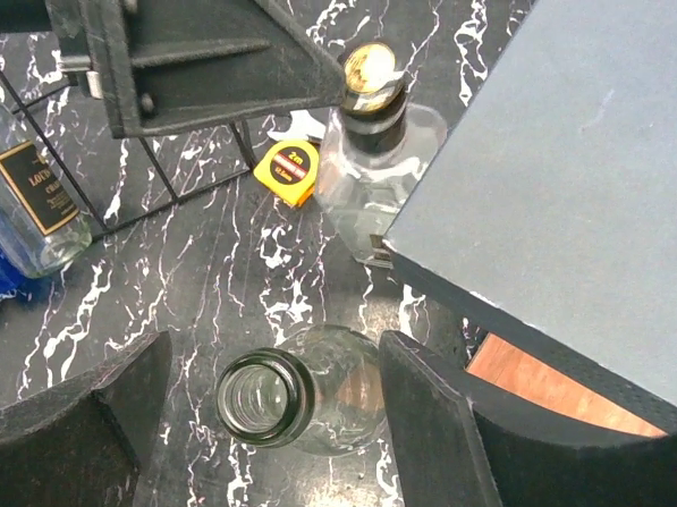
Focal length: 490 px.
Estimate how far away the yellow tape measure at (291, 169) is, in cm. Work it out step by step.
Real span ≈ 5.8 cm
Opposite edges: (274, 193), (311, 144)
Apparent span = √((311 - 274)² + (193 - 144)²) = 61 px
Distance from the camera = focal length × real span / apparent span = 490 × 5.8 / 61 = 46.6 cm
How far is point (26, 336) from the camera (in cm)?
52.3
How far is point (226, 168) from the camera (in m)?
0.506
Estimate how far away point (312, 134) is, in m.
0.486
